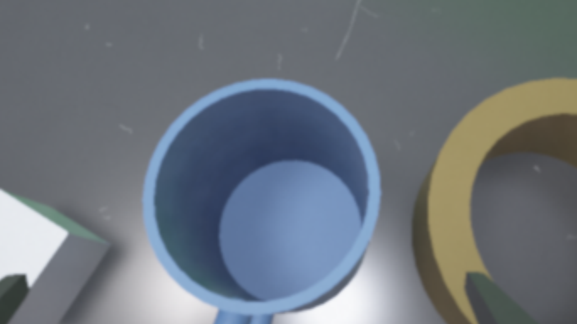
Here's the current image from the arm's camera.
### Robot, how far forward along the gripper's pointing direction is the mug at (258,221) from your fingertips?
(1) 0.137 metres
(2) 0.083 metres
2

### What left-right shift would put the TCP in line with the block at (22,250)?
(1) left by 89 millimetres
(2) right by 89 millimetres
1

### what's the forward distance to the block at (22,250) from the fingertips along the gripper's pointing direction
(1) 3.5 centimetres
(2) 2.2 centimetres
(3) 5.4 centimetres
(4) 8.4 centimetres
3

